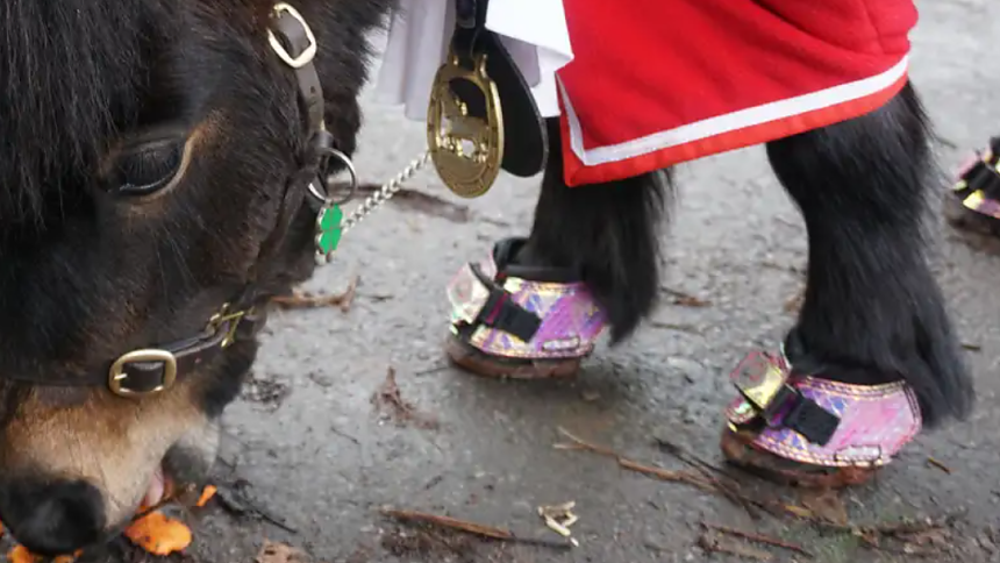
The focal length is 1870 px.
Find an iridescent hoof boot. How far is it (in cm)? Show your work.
Pixel: (814, 426)
Opposite edges: (726, 415), (916, 433)
Apparent size = sqrt((916 - 726)**2 + (433 - 415)**2) = 191 px
True size ~ 11.5 cm
Depth = focal length * true size / apparent size = 1870 * 11.5 / 191 = 112.6 cm
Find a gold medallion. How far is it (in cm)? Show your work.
Pixel: (465, 130)
Opposite edges: (455, 56), (471, 197)
Apparent size = sqrt((471 - 455)**2 + (197 - 56)**2) = 142 px
True size ~ 7.9 cm
Depth = focal length * true size / apparent size = 1870 * 7.9 / 142 = 104.0 cm
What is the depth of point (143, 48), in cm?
83.3
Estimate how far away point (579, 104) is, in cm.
103.6
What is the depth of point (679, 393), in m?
1.234
